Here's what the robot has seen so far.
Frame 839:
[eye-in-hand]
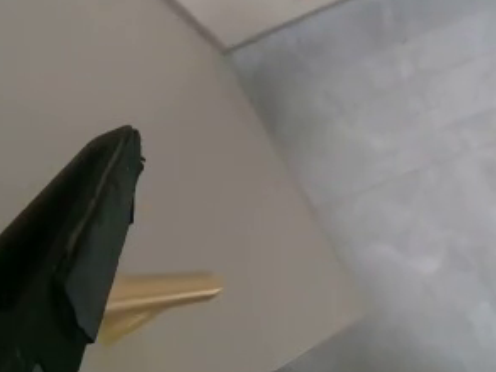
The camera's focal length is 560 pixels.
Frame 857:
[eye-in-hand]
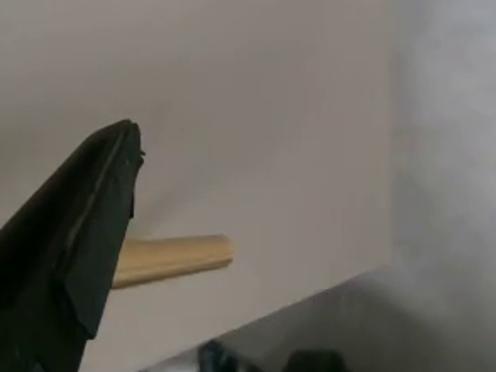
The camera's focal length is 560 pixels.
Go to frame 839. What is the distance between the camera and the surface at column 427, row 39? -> It's roughly 76.8 cm from the lens.
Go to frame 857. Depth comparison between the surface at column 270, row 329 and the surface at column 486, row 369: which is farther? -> The surface at column 270, row 329.
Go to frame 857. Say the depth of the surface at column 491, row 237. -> 65.7 cm, roughly.
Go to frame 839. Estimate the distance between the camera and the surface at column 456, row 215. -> Close to 70.4 cm.
